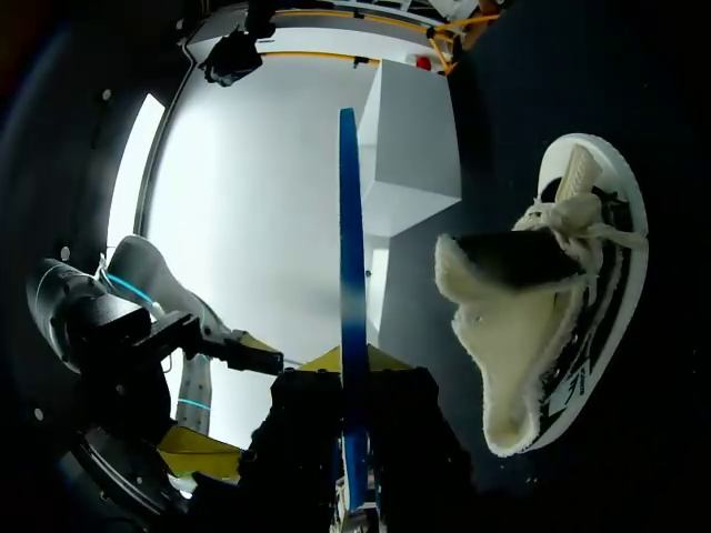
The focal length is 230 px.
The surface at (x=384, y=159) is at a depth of one foot.
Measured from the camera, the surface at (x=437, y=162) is one foot away.
